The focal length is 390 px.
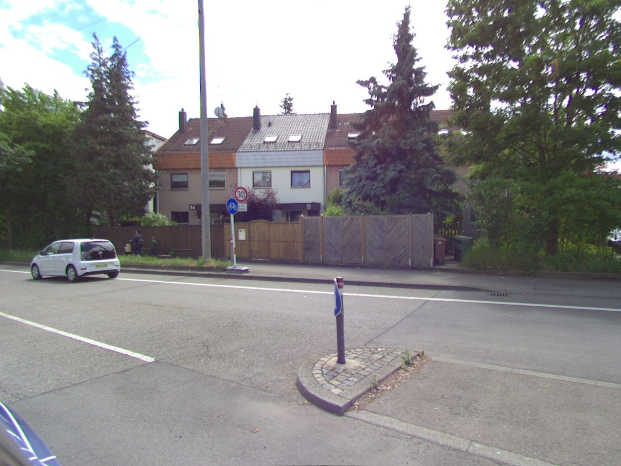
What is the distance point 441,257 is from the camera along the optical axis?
1371 cm

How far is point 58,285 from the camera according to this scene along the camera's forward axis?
13148 millimetres

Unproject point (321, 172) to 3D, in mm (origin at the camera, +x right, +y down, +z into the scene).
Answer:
(784, -4013, 26549)

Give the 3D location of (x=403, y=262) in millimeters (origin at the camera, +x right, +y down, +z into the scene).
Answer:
(3346, 1036, 13771)

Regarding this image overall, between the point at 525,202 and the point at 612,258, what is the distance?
3.31 metres

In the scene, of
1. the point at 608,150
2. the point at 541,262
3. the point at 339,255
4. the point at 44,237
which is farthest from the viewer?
the point at 44,237

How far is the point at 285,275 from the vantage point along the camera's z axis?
43.6ft

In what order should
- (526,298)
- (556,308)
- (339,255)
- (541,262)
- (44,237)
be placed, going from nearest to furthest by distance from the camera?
(556,308) → (526,298) → (541,262) → (339,255) → (44,237)

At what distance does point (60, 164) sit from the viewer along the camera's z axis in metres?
27.9

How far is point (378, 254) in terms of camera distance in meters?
14.3

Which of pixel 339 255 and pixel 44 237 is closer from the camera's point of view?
pixel 339 255

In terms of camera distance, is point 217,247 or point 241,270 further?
point 217,247

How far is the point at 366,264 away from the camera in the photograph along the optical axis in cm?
1457

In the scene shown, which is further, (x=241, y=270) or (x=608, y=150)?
(x=241, y=270)

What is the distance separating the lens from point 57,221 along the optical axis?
1139 inches

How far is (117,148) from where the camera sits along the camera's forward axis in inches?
1028

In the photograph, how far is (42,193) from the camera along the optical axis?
26209mm

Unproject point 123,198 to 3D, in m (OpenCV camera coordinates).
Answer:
(-11.67, -2.11, 24.60)

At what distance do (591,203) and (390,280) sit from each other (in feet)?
18.9

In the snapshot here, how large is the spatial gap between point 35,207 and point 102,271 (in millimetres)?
22051

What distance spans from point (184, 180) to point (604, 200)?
2500 centimetres

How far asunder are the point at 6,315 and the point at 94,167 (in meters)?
18.8

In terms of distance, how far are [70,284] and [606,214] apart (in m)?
16.9
